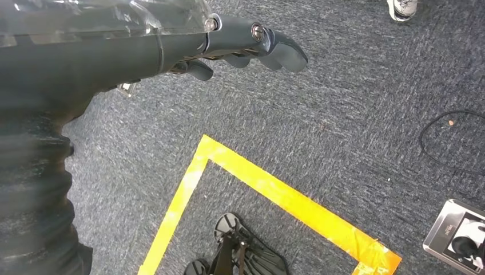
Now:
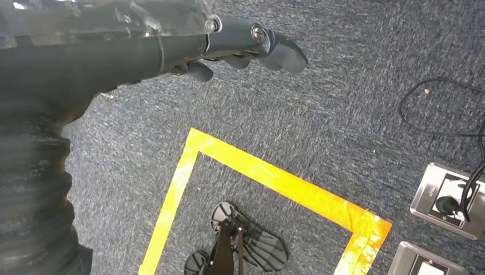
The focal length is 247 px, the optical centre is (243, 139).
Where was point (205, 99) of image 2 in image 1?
[220, 107]
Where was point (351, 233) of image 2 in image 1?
[357, 262]
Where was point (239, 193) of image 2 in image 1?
[245, 206]
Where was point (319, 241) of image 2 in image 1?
[323, 266]
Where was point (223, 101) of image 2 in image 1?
[238, 111]
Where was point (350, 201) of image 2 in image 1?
[359, 229]
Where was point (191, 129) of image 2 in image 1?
[204, 135]
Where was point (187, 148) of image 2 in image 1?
[198, 154]
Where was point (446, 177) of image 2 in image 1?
[466, 216]
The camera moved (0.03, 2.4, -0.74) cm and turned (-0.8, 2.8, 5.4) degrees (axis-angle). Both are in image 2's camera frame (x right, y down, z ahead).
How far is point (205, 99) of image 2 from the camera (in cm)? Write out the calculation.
Match in image 1: (220, 107)
Lens distortion: small
With the camera's turn undone = (220, 107) rotated by (0.8, -2.8, -5.4) degrees = (205, 106)
Parallax in y = 106 − 99 = 7 px, too small to triangulate
Depth ≈ 75.9 cm
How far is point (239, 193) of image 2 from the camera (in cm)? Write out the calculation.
Match in image 1: (245, 206)
Lens distortion: small
With the camera's turn undone = (245, 206) rotated by (0.8, -2.8, -5.4) degrees = (239, 202)
Parallax in y = 202 − 193 = 9 px, too small to triangulate
Depth ≈ 69.6 cm
